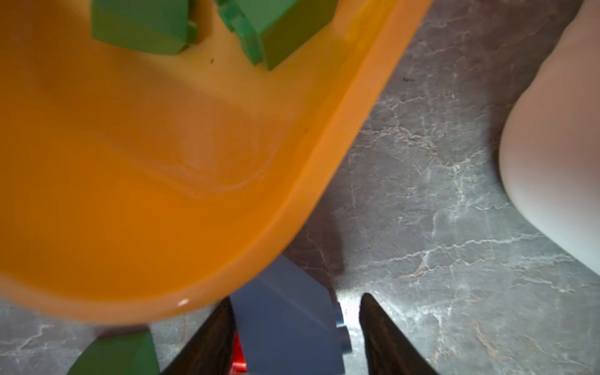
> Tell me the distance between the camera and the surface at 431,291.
approx. 11.3 centimeters
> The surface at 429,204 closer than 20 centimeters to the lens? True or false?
true
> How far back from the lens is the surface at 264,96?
approx. 10.0 centimeters
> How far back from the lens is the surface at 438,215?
approx. 10.9 centimeters
